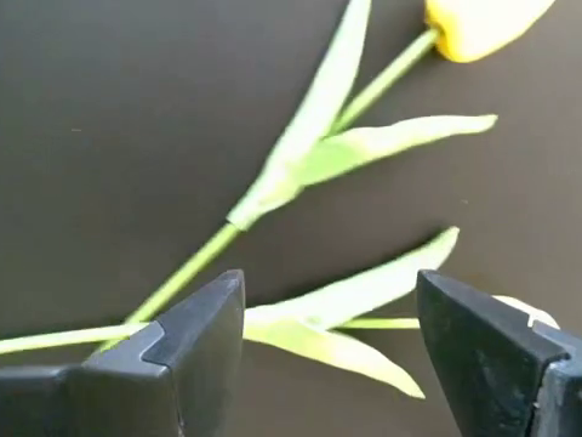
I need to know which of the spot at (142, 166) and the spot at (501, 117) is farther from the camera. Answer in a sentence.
The spot at (501, 117) is further away.
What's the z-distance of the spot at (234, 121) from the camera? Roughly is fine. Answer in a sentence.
That's 162 millimeters.
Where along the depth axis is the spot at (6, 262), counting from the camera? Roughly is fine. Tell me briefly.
About 152 millimeters from the camera.
